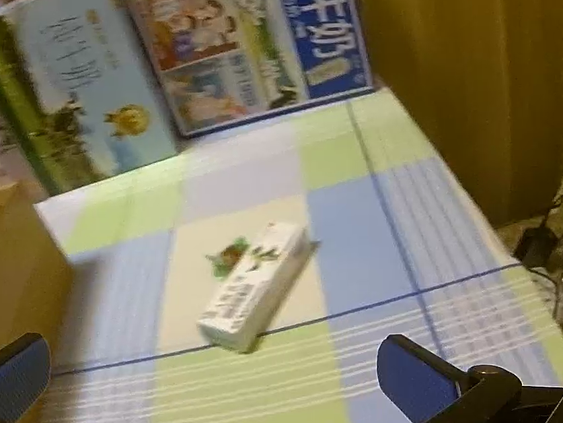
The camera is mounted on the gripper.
In terms of width, is the long white carton at (253,288) smaller than 3cm? Answer: no
Going from the long white carton at (253,288) to the small green packet at (229,255), what are the camera-frame left/right, up/down and forward/back distances? Answer: left by 1.7cm, then up by 2.2cm, then forward by 6.4cm
